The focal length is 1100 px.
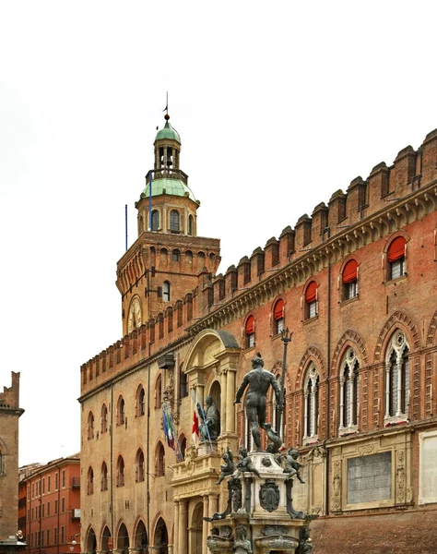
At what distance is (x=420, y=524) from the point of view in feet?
92.7

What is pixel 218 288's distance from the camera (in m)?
44.6

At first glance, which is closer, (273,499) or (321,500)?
(273,499)

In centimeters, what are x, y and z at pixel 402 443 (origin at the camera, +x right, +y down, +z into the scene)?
(496, 449, 2967)

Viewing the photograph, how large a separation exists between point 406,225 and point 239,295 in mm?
11993

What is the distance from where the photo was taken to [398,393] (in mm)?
30469

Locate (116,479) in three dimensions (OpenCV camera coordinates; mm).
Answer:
(-5135, 10200, 55406)

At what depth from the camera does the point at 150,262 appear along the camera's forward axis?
59438mm

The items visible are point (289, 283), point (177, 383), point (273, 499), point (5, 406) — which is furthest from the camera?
point (5, 406)

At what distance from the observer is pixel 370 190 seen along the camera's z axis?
3266 cm

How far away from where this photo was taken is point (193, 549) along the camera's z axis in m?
43.8

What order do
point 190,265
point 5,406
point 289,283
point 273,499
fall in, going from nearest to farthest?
point 273,499 → point 289,283 → point 190,265 → point 5,406

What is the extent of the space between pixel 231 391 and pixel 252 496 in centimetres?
1997

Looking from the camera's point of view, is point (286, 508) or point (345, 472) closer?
point (286, 508)

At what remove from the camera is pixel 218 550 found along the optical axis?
22.2 metres

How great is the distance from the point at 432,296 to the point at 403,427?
3.61m

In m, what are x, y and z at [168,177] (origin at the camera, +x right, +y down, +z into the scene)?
(-2.91, -5.73, 63.56)

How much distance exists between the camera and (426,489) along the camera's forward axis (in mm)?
28406

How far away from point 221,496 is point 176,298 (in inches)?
772

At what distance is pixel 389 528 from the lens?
97.1 ft

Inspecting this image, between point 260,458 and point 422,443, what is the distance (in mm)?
8085

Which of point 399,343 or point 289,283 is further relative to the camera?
point 289,283

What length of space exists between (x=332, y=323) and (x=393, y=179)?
537cm
